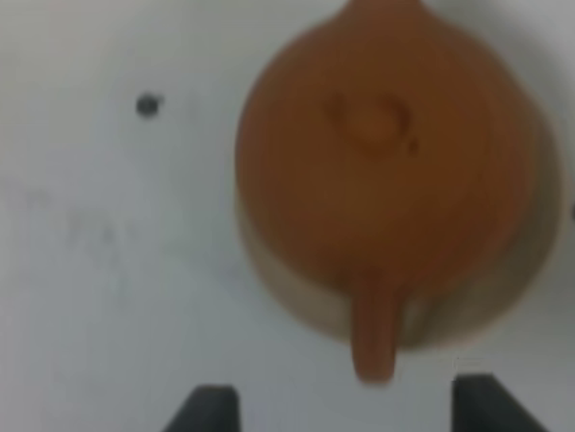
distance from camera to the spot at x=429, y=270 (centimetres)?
21.3 cm
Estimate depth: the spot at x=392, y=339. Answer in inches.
8.8 in
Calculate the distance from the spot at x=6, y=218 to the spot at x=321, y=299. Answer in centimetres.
12.3 cm
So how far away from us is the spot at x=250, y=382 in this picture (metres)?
0.279 m
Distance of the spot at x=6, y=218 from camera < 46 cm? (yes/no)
yes
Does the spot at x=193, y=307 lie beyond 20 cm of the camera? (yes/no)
yes
